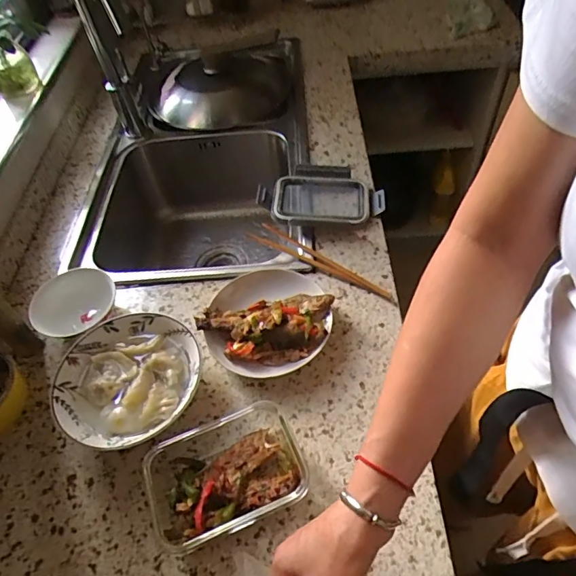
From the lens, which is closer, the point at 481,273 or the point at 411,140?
the point at 481,273

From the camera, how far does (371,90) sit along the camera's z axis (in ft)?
4.295

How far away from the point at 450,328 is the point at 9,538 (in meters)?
0.502

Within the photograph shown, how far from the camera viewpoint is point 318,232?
2.322 ft

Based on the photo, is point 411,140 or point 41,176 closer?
point 41,176

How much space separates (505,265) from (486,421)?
0.178 meters

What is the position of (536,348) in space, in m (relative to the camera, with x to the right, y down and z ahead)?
(0.221, 0.053, 0.405)

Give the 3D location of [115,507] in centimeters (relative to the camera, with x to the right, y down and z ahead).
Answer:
(-18.8, 23.9, 49.7)

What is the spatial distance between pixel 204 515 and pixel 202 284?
32.4cm

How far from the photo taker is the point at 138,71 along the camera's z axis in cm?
102.0

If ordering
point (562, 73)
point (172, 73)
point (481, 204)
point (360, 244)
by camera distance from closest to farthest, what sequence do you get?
point (562, 73)
point (481, 204)
point (360, 244)
point (172, 73)

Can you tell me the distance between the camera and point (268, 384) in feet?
1.850

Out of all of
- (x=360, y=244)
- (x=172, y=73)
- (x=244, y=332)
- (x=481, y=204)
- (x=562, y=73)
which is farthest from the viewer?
(x=172, y=73)

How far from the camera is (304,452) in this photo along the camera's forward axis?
515mm

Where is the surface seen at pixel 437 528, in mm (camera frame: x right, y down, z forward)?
(149, 240, 455)

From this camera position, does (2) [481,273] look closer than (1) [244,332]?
Yes

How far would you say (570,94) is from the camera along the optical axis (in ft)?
0.785

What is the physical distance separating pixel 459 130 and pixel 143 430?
1327 mm

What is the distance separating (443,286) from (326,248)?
367 mm

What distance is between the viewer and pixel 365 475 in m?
0.327

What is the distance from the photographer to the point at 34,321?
62.4cm

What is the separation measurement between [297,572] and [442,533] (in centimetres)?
19.6

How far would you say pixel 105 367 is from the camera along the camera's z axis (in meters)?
0.558
